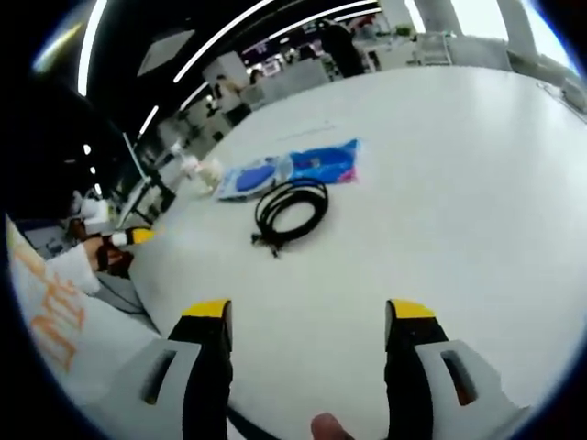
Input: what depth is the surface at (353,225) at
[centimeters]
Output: About 23.4 cm from the camera.
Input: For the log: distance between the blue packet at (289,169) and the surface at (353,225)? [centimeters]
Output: The distance is about 17.6 cm.
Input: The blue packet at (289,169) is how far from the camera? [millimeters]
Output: Around 353 mm.
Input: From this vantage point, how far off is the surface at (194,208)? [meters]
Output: Looks like 0.503 m.
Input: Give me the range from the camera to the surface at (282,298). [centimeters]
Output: Around 21.0 cm.
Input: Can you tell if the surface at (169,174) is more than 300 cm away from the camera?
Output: Nope.
